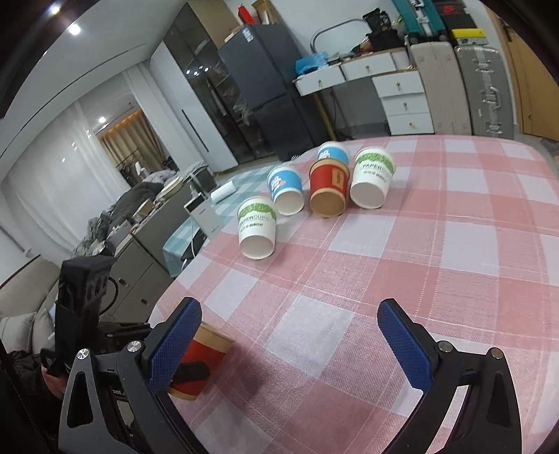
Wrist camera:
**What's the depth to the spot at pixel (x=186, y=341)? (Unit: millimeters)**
89 mm.

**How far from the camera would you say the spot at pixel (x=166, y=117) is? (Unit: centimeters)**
282.4 cm.

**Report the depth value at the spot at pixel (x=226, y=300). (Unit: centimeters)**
32.6 cm.

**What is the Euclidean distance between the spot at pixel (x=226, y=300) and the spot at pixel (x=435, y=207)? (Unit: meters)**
0.364 m.

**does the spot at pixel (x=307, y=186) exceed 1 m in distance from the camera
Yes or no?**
No.

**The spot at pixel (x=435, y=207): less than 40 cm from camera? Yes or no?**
Yes.

